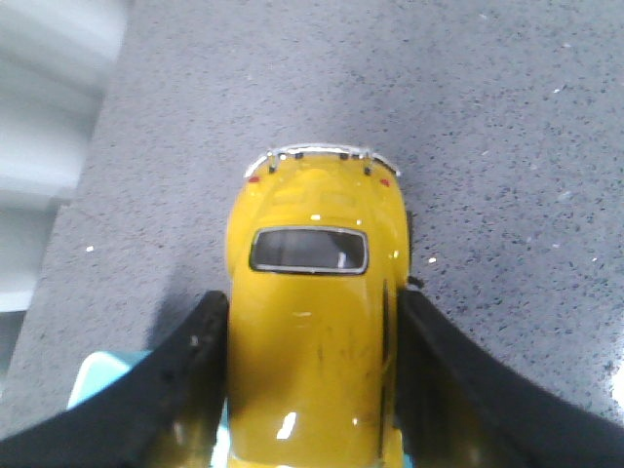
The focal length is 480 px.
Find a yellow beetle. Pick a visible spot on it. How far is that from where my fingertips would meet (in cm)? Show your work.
Where the fingertips would meet: at (311, 351), depth ≈ 11.6 cm
Yellow beetle: at (319, 238), depth ≈ 10.0 cm
Ahead = object depth - fingertip depth = 10.0 - 11.6 = -1.6 cm
Right of the fingertips ≈ 0.2 cm
Down from the fingertips ≈ -2.8 cm
Distance = sqrt(ahead^2 + right^2 + down^2) = sqrt((-1.6)^2 + 0.2^2 + (-2.8)^2) = 3.2 cm
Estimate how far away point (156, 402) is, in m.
0.068
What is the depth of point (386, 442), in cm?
7.5
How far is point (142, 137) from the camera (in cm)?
39.0
